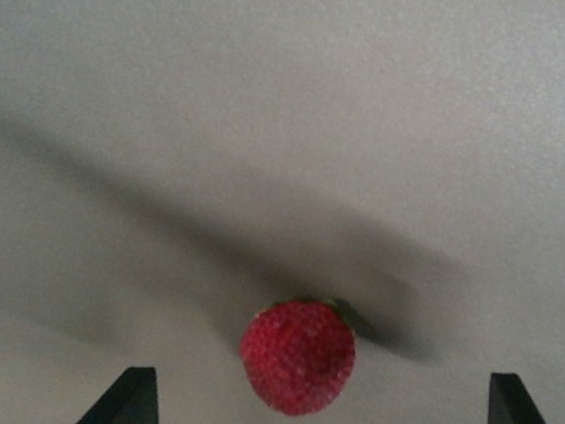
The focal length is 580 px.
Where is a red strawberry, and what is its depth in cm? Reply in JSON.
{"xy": [298, 345], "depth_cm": 15.2}
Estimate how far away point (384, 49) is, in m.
0.15
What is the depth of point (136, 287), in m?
0.17
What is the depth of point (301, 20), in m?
0.15
